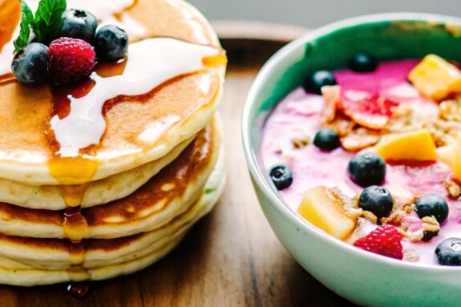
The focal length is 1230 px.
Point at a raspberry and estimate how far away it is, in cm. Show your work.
Pixel: (382, 242)
Opposite edges: (355, 240), (402, 244)
Span in the image = √((402 - 355)² + (244 - 240)²) = 47 px
Actual span ≈ 1.5 cm
Depth = focal length · actual span / span in the image = 1230 · 1.5 / 47 = 39.3 cm
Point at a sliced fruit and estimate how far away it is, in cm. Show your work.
Pixel: (328, 211)
Opposite edges: (304, 194), (353, 229)
Span in the image = √((353 - 304)² + (229 - 194)²) = 60 px
Actual span ≈ 2.1 cm
Depth = focal length · actual span / span in the image = 1230 · 2.1 / 60 = 43.0 cm
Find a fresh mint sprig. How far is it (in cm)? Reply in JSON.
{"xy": [41, 19], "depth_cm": 43.1}
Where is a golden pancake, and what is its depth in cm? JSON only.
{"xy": [50, 119], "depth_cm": 41.7}
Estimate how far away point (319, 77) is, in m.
0.48
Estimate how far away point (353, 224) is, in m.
0.41
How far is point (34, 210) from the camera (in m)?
0.42
